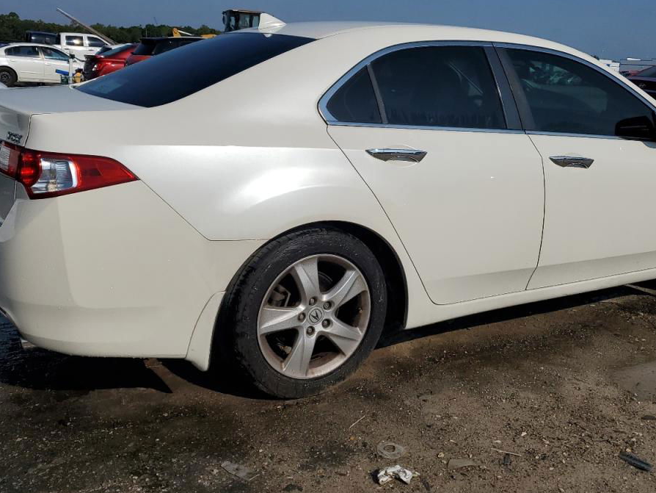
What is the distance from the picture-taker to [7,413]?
10.2 ft

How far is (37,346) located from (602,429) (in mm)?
2266

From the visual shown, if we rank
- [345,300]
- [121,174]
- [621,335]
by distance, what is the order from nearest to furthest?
[121,174] < [345,300] < [621,335]

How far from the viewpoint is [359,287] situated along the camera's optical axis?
3189 millimetres

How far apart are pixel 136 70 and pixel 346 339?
65.6 inches

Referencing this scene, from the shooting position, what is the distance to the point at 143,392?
129 inches

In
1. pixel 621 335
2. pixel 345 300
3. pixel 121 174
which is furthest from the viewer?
pixel 621 335

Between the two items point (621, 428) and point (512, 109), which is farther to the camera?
point (512, 109)

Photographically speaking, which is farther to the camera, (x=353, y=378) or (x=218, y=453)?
(x=353, y=378)

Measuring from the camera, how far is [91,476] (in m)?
2.66

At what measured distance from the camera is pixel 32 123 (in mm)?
2727

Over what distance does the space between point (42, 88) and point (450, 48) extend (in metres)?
1.98

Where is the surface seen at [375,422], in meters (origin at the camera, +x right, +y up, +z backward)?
(0.20, -0.73, -3.07)

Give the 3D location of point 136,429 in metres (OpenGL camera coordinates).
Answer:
(-0.75, -0.72, -2.97)

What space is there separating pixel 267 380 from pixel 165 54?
5.89ft

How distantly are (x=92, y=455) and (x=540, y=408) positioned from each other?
184cm

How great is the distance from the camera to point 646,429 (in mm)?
3038

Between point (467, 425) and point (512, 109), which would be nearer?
point (467, 425)

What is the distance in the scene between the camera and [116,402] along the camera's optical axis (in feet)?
10.5

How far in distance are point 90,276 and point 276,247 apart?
0.69 meters

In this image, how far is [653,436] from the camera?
9.78ft

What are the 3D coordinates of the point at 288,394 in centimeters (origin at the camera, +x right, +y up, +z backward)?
(-17, -63, -316)

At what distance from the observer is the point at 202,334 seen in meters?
2.90
